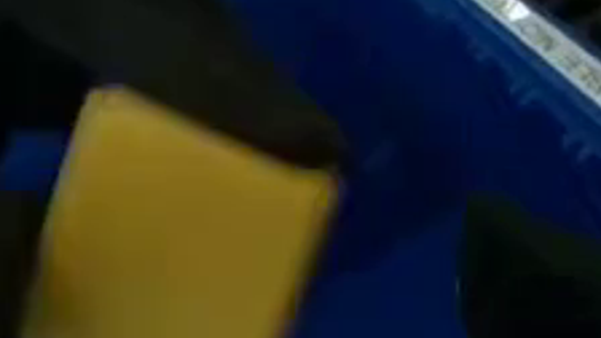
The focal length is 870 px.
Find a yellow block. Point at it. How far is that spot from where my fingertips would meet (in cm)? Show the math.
Where the fingertips would meet: pixel (253, 231), depth ≈ 11.0 cm
Yellow block: pixel (186, 221), depth ≈ 10.8 cm
Forward = object depth − fingertip depth = 10.8 − 11.0 = -0.2 cm
Right of the fingertips ≈ -0.8 cm
Down from the fingertips ≈ -0.2 cm
Distance = √(forward² + right² + down²) = √((-0.2)² + (-0.8)² + (-0.2)²) = 0.8 cm
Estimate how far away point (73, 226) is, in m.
0.111
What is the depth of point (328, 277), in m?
0.520
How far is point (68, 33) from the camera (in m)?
0.124
